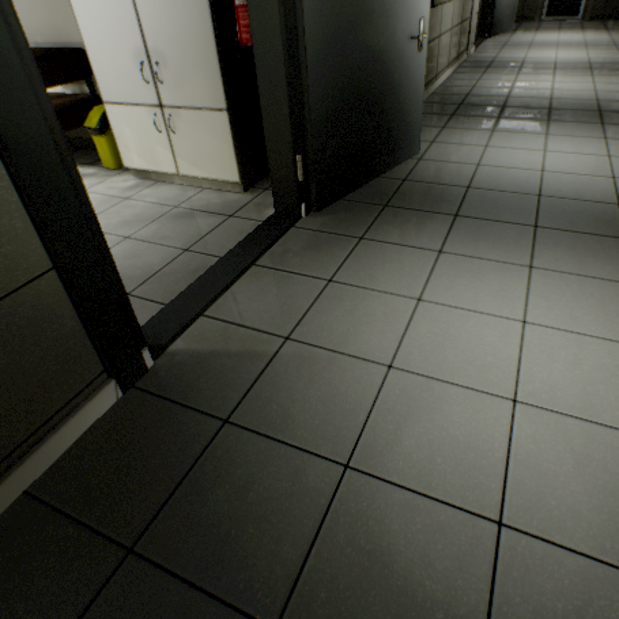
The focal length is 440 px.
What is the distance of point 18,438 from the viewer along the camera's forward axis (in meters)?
1.53

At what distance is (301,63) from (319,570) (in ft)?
8.04

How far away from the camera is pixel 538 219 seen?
9.08 feet

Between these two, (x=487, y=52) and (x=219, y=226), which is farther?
(x=487, y=52)

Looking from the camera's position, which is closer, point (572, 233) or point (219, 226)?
point (572, 233)

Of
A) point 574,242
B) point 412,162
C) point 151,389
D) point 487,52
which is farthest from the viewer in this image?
point 487,52

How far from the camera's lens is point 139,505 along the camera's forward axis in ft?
4.91

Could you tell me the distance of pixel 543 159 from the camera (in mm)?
3558

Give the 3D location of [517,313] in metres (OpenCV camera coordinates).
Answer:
(1.01, 0.01, 2.07)

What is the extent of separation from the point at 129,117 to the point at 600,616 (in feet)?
12.8

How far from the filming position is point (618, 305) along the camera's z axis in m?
2.06

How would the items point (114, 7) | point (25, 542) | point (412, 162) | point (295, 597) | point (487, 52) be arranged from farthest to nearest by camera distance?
point (487, 52), point (412, 162), point (114, 7), point (25, 542), point (295, 597)

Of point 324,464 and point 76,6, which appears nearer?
point 324,464

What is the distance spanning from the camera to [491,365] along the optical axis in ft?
6.01

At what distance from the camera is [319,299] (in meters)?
2.28

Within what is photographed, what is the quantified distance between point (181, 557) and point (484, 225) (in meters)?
2.44

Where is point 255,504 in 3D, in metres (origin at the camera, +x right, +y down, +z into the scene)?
(-0.17, 0.62, 1.46)

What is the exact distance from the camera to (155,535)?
4.65 feet

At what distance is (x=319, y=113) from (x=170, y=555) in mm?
2383

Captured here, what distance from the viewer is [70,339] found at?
5.27ft

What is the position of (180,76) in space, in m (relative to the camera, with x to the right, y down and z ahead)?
(-0.90, -1.64, 2.99)

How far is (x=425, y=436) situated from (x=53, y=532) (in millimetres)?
1255

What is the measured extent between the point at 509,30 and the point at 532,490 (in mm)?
11960
